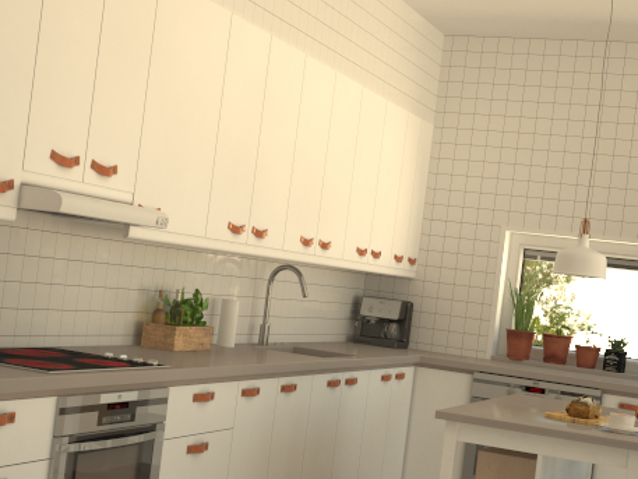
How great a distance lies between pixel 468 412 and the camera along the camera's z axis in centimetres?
472

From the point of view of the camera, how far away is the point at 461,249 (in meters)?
7.64

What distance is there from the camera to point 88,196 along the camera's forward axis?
13.7ft

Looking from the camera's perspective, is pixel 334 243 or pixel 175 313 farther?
pixel 334 243

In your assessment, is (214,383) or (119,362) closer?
(119,362)

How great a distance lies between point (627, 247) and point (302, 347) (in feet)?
7.20

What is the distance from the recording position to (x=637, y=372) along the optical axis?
24.1ft

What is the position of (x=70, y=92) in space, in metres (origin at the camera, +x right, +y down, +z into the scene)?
(-0.80, -0.47, 3.99)

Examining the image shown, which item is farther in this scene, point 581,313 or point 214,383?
point 581,313

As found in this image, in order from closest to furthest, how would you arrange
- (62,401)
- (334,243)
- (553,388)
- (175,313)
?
(62,401) < (175,313) < (334,243) < (553,388)

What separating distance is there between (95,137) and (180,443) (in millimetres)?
1153

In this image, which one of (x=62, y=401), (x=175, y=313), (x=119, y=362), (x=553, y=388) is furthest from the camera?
(x=553, y=388)

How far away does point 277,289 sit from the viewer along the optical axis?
656 cm

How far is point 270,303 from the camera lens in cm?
626

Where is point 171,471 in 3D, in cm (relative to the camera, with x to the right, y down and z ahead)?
(-53, 83, 442)

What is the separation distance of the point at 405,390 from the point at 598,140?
1.89 metres

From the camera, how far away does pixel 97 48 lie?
411 cm

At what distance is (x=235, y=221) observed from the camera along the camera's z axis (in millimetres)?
5225

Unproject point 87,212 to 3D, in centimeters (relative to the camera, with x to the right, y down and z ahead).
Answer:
(-73, -8, 387)

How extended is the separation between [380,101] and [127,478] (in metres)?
3.24

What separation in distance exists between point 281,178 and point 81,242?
3.90 feet

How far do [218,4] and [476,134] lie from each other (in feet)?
10.1

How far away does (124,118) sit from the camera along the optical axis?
4.32 m
